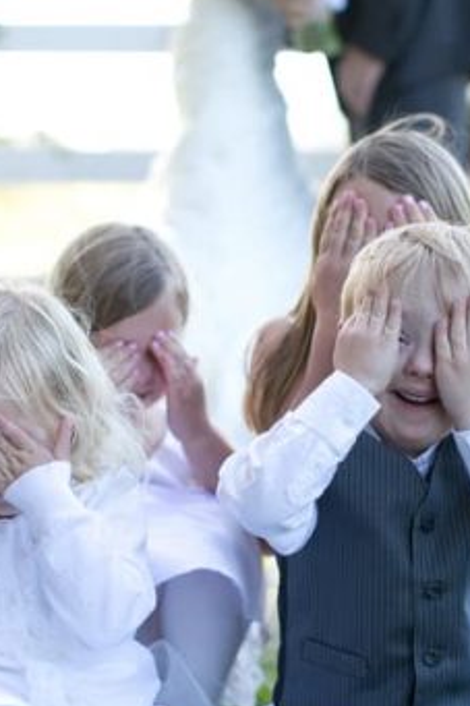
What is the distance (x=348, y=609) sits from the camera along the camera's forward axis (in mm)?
2740

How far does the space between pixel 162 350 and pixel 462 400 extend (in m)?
0.77

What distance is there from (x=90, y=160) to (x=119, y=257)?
5173mm

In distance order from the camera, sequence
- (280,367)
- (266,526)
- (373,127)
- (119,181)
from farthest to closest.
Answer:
(119,181)
(373,127)
(280,367)
(266,526)

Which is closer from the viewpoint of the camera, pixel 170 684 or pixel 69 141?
pixel 170 684

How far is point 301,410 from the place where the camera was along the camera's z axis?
2.60 meters

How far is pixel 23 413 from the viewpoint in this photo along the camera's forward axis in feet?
8.58

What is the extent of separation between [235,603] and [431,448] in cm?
57

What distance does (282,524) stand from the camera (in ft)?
8.71

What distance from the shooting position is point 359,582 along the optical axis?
108 inches

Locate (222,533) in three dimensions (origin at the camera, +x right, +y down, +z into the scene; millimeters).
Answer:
(-22, 314, 3189)

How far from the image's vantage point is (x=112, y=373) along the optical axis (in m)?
3.16

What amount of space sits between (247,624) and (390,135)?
0.91 m

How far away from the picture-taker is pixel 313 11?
5.22 meters

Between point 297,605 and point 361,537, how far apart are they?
150 millimetres

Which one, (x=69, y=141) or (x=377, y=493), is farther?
(x=69, y=141)

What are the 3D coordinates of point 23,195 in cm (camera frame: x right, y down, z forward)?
(-172, -128, 1483)

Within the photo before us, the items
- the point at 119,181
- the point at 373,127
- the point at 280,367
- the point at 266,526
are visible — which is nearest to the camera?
the point at 266,526

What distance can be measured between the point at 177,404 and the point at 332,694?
702mm

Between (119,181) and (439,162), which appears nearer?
(439,162)

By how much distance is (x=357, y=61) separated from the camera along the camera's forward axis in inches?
200

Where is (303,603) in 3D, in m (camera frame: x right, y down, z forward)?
(0.10, 0.38, 2.79)

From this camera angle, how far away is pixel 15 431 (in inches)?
101
